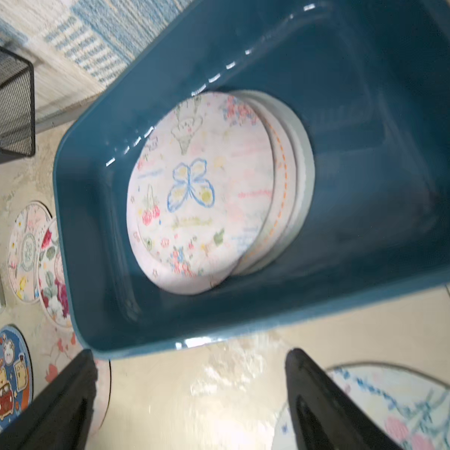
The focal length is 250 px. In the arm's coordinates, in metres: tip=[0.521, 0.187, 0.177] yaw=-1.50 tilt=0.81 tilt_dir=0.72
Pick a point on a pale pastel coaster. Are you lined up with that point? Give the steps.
Pale pastel coaster: at (201, 192)
Spot straight below the gripper: (261, 324)
Offset right in the picture ≈ -0.079 m
Offset up in the picture ≈ 0.107 m
Picture right, in the arm's axes = (cos(yaw), sin(yaw)) = (cos(-1.50), sin(-1.50)) = (0.071, -0.997)
Picture up, in the arm's axes = (-sin(yaw), cos(yaw)) = (0.997, 0.071)
Move = offset right × picture right + offset up × picture up = -0.079 × (0.071, -0.997) + 0.107 × (0.997, 0.071) = (0.101, 0.086) m
New position = tip + move = (0.521, 0.187) + (0.101, 0.086) = (0.622, 0.273) m
Distance to move = √(0.101² + 0.086²) = 0.133 m
Lined up (within 0.02 m)? 0.133 ≥ 0.02, so no
